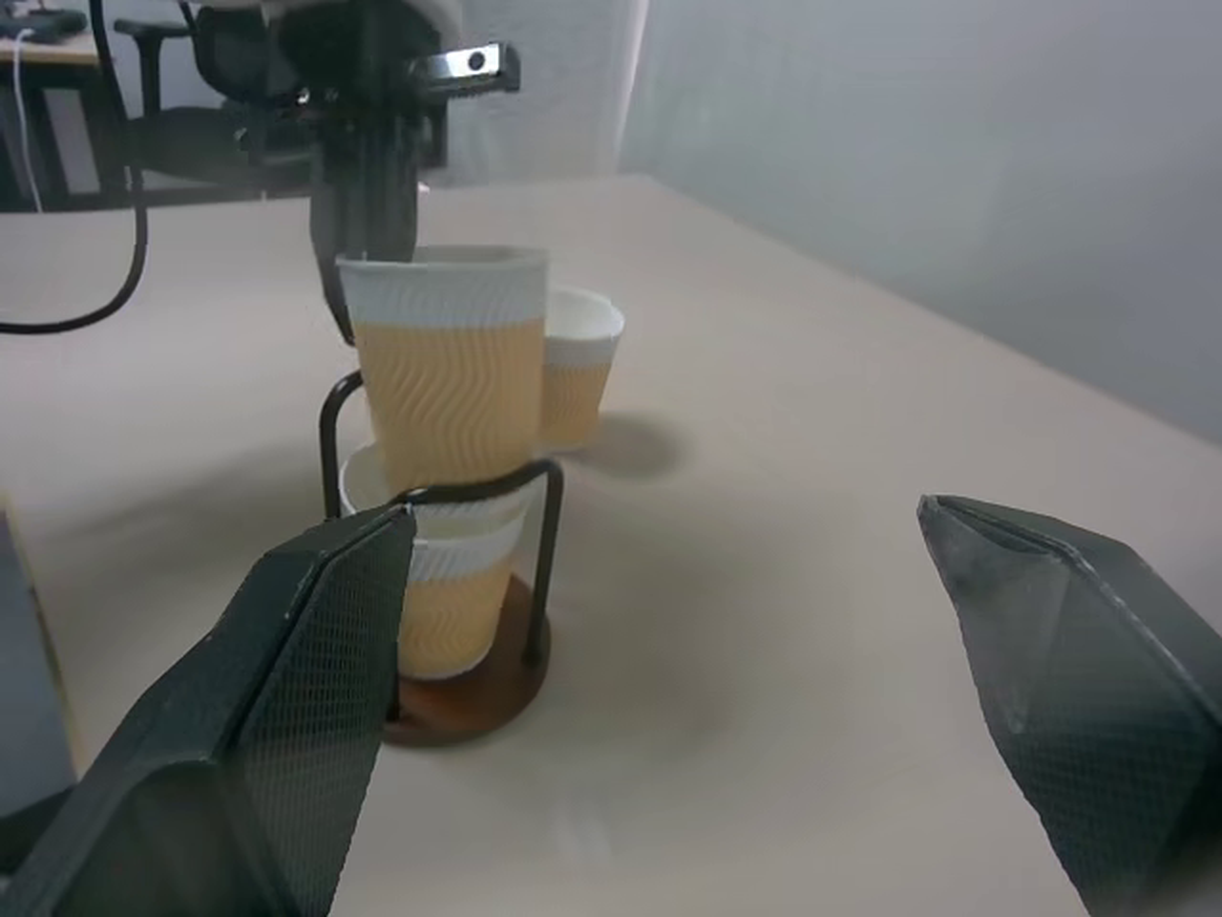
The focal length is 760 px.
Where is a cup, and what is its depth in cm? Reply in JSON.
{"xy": [447, 323], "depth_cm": 22.9}
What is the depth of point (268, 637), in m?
0.07
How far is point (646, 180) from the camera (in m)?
1.04
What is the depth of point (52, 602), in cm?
33.1
